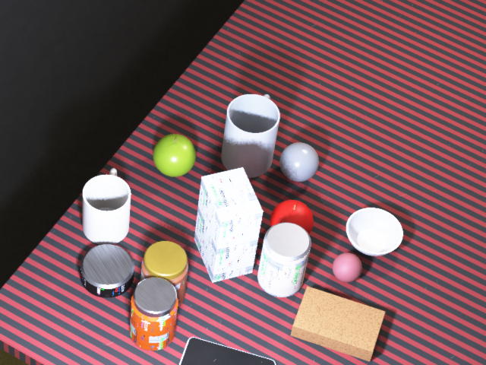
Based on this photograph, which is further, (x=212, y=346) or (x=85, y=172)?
(x=85, y=172)

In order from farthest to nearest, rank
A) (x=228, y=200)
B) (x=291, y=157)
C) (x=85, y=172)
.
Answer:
1. (x=85, y=172)
2. (x=291, y=157)
3. (x=228, y=200)

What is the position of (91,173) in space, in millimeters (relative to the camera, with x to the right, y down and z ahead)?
(-325, -19, 2990)

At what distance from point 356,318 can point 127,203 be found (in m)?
0.405

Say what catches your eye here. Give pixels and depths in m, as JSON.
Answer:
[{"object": "ball", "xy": [299, 162], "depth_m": 2.336}, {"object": "box", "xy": [338, 323], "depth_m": 2.178}]

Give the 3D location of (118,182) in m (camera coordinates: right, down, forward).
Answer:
(-0.202, -0.001, 2.247)

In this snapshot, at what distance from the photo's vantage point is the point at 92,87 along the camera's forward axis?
2.770 m

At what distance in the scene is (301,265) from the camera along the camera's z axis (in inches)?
85.68

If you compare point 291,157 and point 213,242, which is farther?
point 291,157

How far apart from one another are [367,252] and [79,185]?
0.887 metres

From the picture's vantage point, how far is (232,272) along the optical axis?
2.237 m

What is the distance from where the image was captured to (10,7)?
229.0cm

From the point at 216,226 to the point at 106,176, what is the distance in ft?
0.718

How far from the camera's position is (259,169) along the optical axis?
2.369 meters

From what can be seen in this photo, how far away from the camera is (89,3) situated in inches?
101.21

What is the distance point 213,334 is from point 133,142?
406 millimetres

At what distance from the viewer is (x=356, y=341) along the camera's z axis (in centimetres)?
216.1

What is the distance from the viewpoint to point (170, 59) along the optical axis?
3113mm
